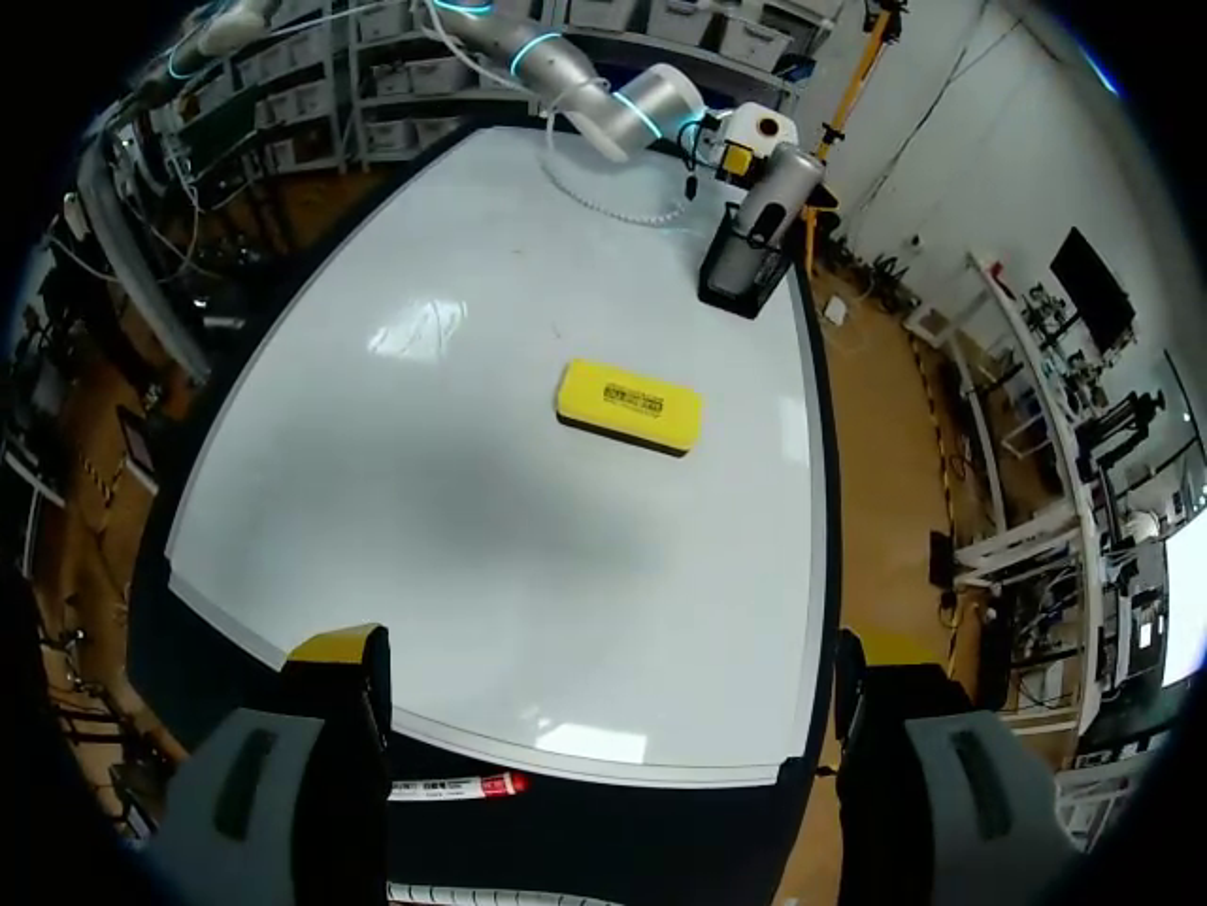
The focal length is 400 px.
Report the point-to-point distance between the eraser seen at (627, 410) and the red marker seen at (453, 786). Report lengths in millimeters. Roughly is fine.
The estimated distance from the red marker to the eraser is 299 millimetres.
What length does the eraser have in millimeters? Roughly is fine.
A ruler laid along the eraser would read about 112 millimetres.
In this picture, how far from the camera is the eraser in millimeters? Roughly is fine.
The distance between the lens and the eraser is 295 millimetres.
